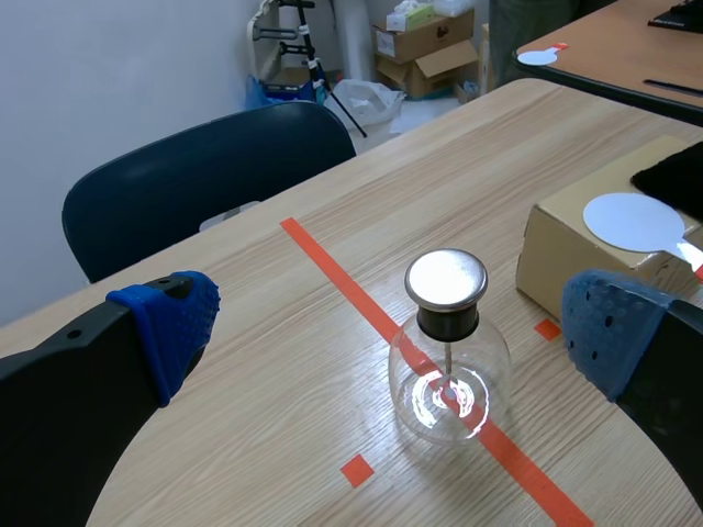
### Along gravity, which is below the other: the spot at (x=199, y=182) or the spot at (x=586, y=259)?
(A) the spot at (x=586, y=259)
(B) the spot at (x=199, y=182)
B

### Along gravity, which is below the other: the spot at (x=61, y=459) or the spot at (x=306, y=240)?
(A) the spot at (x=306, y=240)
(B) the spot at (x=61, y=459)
A

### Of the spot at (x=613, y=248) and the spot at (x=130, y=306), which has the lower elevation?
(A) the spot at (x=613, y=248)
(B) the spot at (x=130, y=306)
A

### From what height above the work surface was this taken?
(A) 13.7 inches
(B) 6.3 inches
A

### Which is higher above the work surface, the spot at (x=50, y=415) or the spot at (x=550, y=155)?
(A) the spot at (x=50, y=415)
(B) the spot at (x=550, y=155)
A

